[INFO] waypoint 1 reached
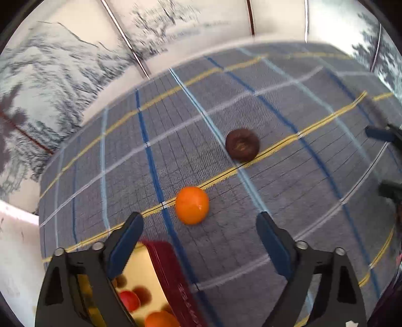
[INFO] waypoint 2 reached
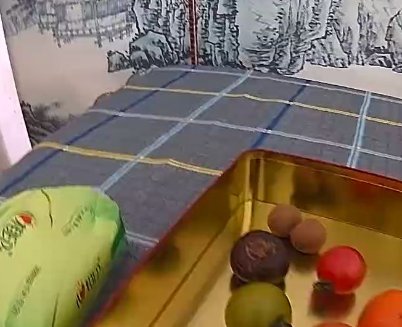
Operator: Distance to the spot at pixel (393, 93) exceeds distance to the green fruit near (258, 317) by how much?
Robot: Approx. 50.8 centimeters.
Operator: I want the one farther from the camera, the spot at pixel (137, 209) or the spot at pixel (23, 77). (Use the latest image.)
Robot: The spot at pixel (23, 77).
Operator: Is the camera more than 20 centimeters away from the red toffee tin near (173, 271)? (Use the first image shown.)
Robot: No.
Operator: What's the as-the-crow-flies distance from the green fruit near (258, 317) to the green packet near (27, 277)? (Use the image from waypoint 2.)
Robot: Approx. 11.7 centimeters.
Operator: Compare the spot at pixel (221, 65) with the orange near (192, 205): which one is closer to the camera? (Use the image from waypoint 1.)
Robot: The orange near (192, 205).
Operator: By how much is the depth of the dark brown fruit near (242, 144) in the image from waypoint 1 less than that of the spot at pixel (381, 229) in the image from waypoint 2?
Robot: 10.0 centimeters.
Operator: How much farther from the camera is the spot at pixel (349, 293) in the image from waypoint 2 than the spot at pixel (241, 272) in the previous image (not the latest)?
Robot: 8.7 centimeters.
